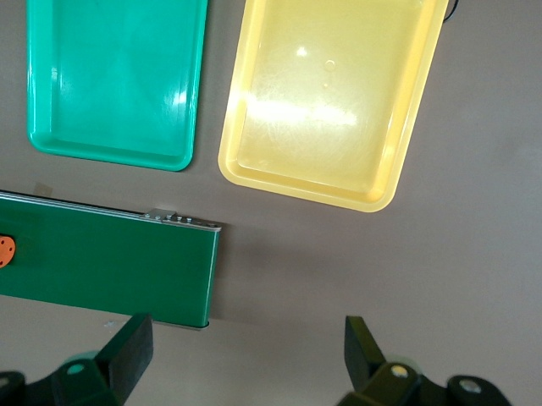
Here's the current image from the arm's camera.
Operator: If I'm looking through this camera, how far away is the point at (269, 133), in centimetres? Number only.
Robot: 49.7
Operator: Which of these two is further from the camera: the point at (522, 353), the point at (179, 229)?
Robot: point at (522, 353)
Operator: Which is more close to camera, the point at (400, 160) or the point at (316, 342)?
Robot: point at (400, 160)
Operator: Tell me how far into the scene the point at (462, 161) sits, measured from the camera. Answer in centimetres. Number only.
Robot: 49.4
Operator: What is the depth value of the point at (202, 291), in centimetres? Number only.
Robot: 47.8
